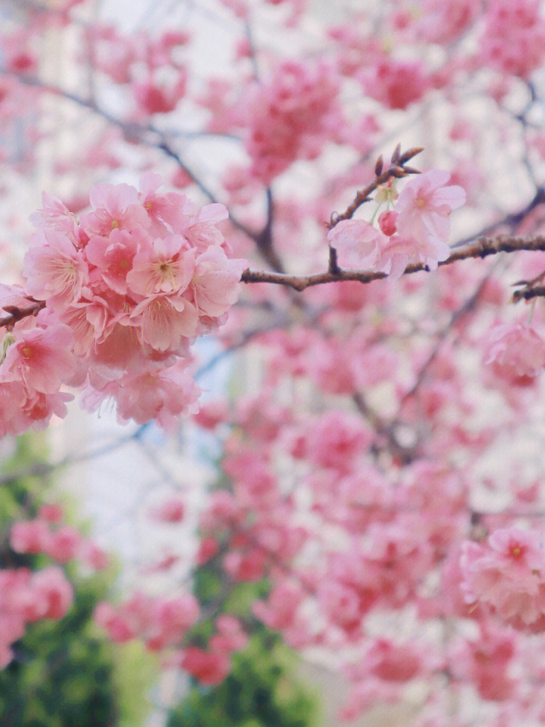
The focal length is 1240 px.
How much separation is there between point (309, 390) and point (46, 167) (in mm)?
3230

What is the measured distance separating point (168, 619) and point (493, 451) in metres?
5.07

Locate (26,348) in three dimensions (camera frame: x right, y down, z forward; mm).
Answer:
(-353, -22, 1774)

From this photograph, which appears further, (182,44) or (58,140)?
(58,140)

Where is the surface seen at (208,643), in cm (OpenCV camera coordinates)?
(-40, 175, 788)

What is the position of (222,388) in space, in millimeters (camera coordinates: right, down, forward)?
(-426, 215, 10603)

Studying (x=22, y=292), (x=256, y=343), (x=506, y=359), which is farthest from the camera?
(x=256, y=343)

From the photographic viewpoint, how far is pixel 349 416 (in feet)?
19.5

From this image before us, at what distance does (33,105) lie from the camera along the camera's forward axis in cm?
901

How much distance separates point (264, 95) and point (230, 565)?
278cm

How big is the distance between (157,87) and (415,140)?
23.9 feet

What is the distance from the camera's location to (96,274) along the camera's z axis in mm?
1699

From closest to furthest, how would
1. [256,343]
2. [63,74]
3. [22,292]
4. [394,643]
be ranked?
[22,292] → [394,643] → [256,343] → [63,74]

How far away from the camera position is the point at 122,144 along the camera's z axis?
31.3ft

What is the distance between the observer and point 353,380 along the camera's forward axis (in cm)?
577

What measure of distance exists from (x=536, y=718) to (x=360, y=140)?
15.4 ft

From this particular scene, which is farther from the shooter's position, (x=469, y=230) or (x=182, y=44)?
(x=469, y=230)

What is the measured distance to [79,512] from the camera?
26.7ft

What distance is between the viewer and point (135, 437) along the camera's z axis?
14.0 feet

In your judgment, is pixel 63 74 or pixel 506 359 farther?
pixel 63 74

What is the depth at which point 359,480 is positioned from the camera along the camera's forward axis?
5380mm

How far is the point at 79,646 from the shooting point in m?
6.98

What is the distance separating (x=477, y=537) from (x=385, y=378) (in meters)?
2.70
